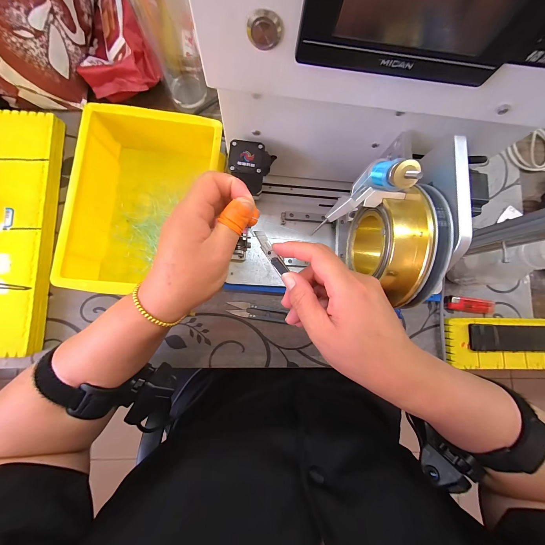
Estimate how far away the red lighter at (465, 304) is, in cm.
38.2
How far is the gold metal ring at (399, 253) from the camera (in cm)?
22.3
